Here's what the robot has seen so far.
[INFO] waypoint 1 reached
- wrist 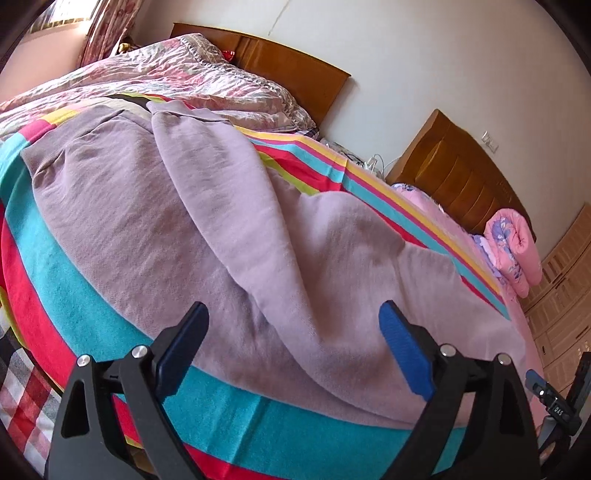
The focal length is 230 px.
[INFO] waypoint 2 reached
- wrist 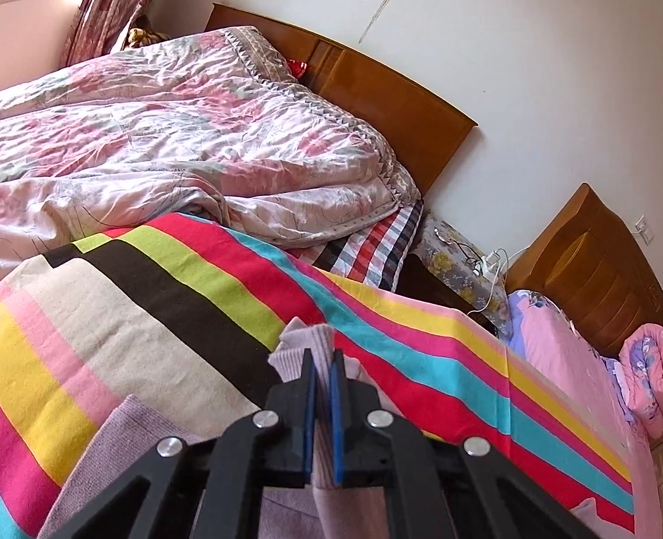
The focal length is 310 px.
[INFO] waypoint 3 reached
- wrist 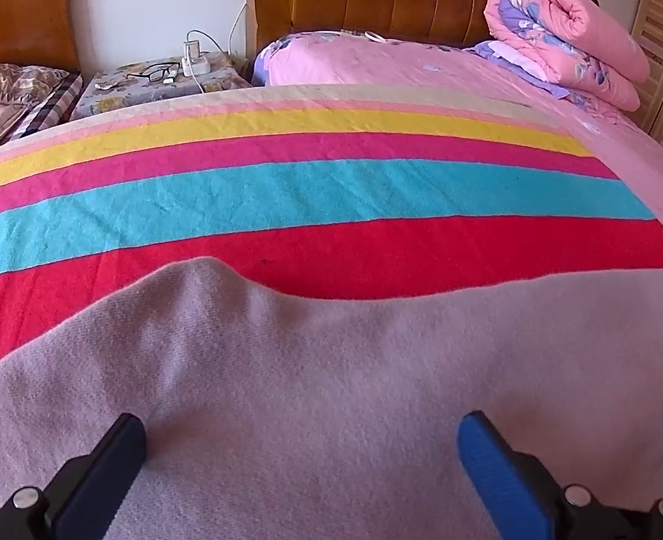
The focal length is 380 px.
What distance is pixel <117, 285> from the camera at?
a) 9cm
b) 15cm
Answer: b)
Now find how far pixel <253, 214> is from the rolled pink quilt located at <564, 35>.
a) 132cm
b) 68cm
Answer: a)
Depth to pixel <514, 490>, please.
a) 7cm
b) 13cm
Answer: a)
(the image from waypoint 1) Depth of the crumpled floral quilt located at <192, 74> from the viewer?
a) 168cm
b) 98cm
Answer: b)
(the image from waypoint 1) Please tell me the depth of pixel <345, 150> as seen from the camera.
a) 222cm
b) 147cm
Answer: b)
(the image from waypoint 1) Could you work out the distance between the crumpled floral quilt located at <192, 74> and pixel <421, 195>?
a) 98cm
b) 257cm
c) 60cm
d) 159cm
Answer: d)
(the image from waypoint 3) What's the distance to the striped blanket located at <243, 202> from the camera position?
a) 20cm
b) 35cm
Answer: a)
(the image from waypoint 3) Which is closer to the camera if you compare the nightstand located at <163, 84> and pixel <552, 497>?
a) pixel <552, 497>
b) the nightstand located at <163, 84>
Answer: a)
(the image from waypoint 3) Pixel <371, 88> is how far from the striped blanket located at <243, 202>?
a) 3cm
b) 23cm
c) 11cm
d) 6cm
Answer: b)
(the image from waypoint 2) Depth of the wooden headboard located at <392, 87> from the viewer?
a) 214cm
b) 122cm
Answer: b)
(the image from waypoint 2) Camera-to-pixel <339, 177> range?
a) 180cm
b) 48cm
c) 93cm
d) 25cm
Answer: c)
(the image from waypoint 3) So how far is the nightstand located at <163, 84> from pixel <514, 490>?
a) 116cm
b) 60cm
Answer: a)
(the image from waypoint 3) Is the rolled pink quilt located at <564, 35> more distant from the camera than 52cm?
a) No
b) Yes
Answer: b)
